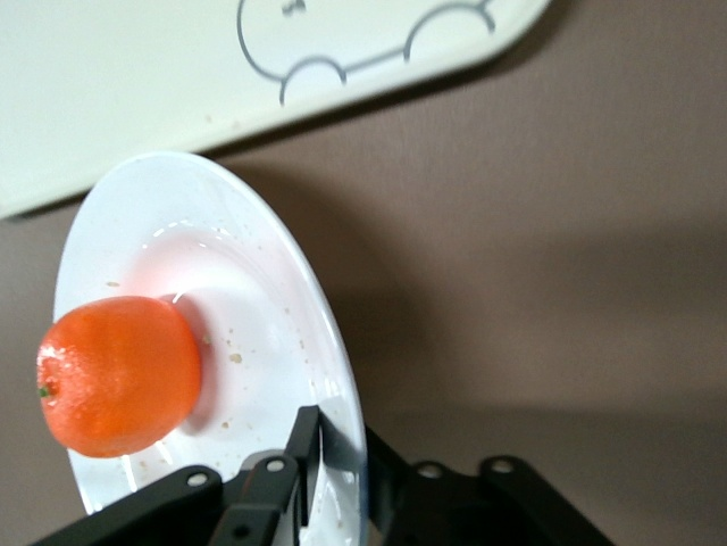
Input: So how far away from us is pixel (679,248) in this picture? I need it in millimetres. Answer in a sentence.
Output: The distance between the lens and pixel (679,248) is 135 mm.
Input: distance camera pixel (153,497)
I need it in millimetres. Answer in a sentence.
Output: From the viewpoint of this photo, pixel (153,497) is 104 mm away.
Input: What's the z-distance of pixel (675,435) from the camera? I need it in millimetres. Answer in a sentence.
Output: Seen from the camera, pixel (675,435) lies at a depth of 145 mm.
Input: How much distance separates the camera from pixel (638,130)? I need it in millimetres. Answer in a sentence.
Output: Pixel (638,130) has a depth from the camera of 134 mm.
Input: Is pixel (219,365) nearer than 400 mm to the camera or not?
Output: yep
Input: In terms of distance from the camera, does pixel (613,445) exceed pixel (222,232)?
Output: nope
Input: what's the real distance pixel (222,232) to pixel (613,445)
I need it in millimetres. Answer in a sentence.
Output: The distance separating pixel (222,232) and pixel (613,445) is roughly 169 mm.
